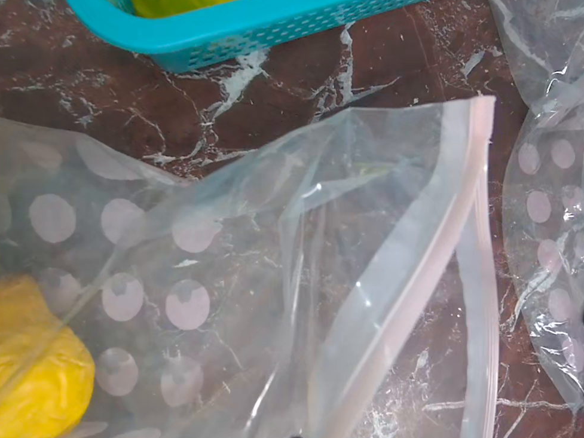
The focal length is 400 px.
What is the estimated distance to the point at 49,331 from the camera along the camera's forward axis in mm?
208

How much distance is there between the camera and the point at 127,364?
243 millimetres

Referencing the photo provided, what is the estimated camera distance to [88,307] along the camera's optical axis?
242 mm

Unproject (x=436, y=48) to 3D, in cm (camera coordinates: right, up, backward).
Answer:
(12.4, 13.6, -33.9)

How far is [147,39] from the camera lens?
6.83 inches

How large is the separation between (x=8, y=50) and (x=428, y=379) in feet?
1.160

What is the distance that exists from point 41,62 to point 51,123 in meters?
0.038

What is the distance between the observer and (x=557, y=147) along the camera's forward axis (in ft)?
1.172

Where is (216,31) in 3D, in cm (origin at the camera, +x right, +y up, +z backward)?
(-3.3, 7.8, -18.2)

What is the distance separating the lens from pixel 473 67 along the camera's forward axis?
0.347 meters

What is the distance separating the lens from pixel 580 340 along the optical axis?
1.100ft

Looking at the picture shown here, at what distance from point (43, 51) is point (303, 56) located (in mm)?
174

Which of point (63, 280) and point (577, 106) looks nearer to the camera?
point (63, 280)

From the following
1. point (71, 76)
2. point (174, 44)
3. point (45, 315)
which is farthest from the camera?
point (71, 76)

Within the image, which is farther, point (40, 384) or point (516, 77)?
point (516, 77)

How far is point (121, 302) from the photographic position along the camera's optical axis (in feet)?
0.807

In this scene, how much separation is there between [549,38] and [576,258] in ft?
0.640

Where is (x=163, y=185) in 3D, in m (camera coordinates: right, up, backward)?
(-0.084, 0.020, -0.268)

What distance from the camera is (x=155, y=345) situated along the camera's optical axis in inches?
9.76

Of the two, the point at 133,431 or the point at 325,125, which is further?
the point at 325,125

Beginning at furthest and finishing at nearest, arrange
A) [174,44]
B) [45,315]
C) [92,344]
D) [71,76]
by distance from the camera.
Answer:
[71,76] → [92,344] → [45,315] → [174,44]

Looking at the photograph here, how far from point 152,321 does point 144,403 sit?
4.5 centimetres

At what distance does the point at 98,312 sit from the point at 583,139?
0.425 metres
